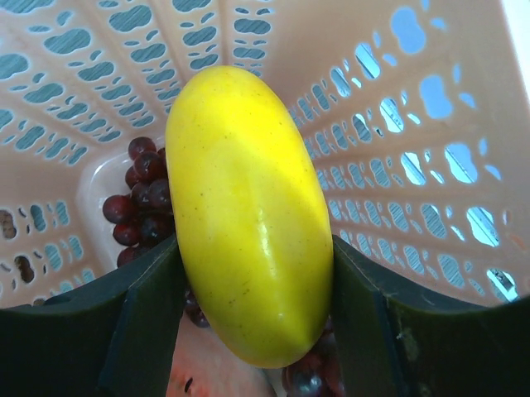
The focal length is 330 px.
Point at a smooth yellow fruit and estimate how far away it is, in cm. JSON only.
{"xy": [249, 208], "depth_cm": 10.1}
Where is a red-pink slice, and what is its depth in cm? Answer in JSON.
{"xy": [219, 383], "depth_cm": 18.9}
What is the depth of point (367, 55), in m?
0.124
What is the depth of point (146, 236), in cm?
18.6
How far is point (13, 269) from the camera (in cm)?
13.4
